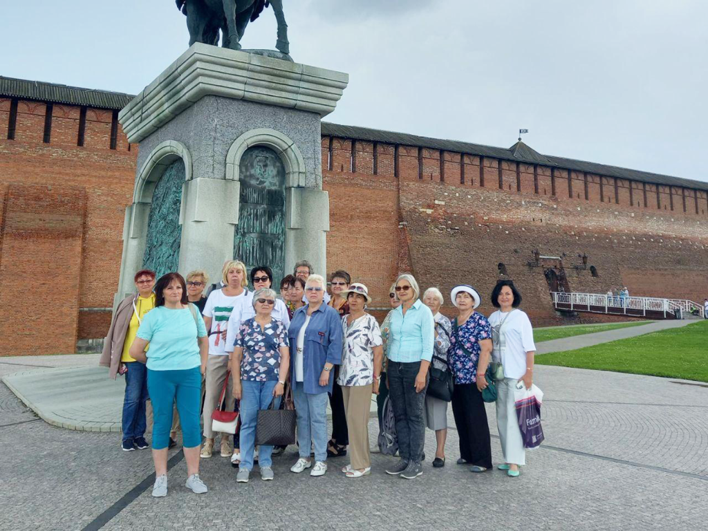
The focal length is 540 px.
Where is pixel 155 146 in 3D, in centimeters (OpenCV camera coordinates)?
(-221, -133, 597)

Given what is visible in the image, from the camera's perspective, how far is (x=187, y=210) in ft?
16.0

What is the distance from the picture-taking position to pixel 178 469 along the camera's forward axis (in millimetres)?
3418

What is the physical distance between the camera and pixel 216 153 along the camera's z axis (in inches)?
195

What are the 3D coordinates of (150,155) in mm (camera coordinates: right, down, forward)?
(-2265, -1219, 5953)

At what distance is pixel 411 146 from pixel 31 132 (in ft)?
46.8

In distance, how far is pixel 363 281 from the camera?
71.9 feet

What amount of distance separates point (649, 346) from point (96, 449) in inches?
519

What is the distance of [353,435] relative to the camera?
11.2ft

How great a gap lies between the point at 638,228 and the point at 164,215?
94.3 ft

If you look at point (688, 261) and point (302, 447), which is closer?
point (302, 447)

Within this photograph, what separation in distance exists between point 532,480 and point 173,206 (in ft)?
14.1

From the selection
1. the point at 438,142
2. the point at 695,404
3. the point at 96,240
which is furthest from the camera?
the point at 438,142

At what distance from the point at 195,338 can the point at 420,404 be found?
1.47 metres

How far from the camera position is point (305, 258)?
16.8ft

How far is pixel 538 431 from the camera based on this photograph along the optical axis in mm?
3506

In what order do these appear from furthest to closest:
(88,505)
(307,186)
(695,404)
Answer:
(695,404) > (307,186) > (88,505)

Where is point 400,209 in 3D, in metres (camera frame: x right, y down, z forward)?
(1.99, -2.40, 22.81)

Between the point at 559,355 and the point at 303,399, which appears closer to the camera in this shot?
the point at 303,399

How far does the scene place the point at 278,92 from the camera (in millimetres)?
5254

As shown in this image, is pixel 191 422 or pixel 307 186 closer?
pixel 191 422

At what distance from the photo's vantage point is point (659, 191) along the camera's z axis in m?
29.6

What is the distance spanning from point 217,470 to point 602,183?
2887 cm
